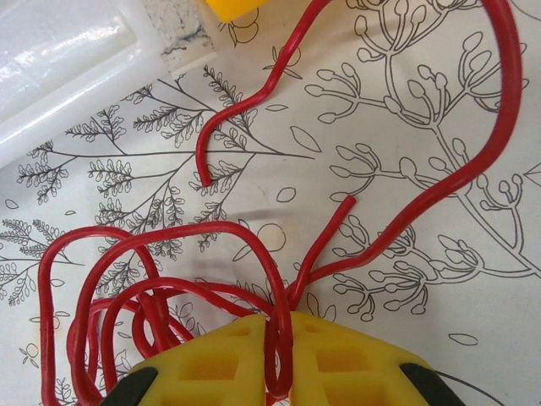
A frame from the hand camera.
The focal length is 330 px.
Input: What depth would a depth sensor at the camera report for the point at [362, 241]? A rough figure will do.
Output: about 9 cm
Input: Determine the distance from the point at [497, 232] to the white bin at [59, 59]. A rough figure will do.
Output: about 12 cm
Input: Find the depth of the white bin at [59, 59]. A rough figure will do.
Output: about 8 cm
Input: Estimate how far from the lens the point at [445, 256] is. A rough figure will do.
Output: about 9 cm
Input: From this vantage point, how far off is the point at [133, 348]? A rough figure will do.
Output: about 12 cm
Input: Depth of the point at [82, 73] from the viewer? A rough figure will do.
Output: about 8 cm
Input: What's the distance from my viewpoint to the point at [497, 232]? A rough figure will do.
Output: about 8 cm
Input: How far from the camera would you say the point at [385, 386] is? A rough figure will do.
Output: about 6 cm
